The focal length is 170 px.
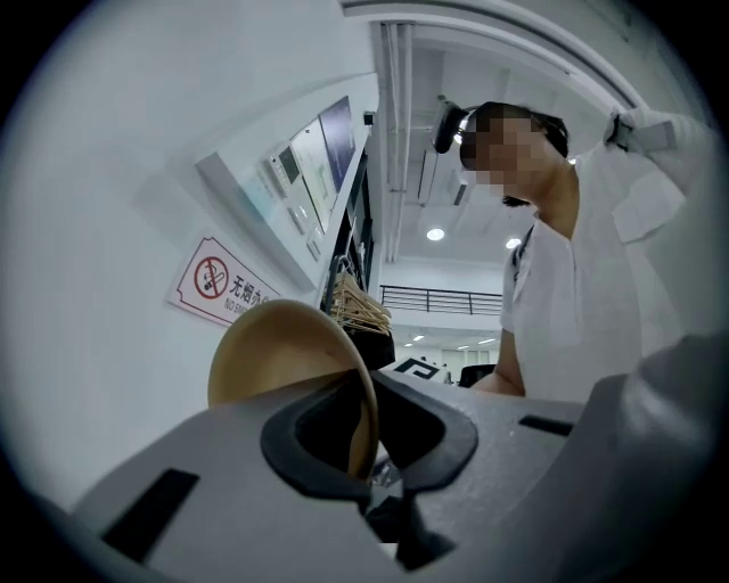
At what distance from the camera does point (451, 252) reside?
522.5 centimetres

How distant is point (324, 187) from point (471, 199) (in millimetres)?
4537

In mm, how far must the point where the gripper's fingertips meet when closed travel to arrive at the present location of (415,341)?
5872

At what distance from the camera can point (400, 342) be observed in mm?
5550

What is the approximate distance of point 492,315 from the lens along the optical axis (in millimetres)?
4560

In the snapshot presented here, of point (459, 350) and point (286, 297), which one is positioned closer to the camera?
point (286, 297)

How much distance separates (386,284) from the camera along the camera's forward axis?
17.697 ft

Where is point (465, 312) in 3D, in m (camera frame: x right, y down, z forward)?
(3.085, 0.690, 4.747)

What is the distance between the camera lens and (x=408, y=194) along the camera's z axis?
155.90 inches

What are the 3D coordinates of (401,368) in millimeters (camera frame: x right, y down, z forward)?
(50, 103, 212)

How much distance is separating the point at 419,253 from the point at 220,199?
5.960 m

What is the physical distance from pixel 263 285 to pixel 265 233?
0.114 metres

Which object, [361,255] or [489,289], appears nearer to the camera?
[361,255]

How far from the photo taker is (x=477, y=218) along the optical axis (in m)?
3.933

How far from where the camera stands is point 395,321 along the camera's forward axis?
194.65 inches

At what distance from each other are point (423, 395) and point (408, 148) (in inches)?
155.08

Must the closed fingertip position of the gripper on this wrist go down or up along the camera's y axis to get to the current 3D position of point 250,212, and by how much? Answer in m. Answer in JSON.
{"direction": "up", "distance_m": 0.183}

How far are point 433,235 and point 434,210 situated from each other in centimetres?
82.9

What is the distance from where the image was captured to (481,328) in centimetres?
446.3

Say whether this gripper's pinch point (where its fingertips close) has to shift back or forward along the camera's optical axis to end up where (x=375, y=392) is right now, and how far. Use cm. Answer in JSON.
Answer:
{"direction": "back", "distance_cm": 2.3}

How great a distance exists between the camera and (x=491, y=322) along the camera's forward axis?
4473mm

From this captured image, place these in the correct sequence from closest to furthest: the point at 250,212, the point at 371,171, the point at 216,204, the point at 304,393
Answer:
the point at 304,393 < the point at 216,204 < the point at 250,212 < the point at 371,171

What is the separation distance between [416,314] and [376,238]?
8.217 feet

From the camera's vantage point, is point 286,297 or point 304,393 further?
point 286,297

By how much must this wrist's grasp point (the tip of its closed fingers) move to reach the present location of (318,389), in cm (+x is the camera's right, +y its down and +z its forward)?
(-2.9, -0.6, -3.6)

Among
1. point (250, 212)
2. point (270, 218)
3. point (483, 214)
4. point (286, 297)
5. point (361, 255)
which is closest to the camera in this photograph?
point (250, 212)

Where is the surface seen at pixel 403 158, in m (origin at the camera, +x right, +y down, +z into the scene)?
(0.811, -2.636, 2.920)
